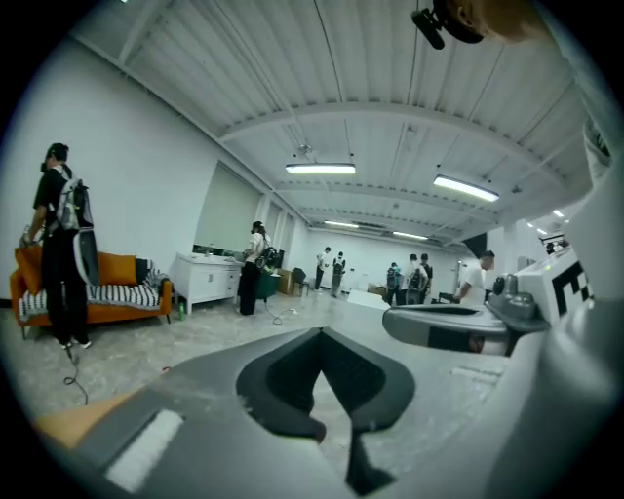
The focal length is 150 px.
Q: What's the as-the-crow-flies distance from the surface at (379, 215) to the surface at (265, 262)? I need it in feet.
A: 12.2 ft
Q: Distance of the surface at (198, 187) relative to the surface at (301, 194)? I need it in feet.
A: 8.6 ft
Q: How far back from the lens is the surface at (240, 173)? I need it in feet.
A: 8.5 ft
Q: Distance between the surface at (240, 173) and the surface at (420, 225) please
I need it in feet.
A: 16.2 ft
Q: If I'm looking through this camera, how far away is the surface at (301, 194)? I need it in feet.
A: 12.9 ft
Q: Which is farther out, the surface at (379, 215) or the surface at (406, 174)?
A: The surface at (379, 215)
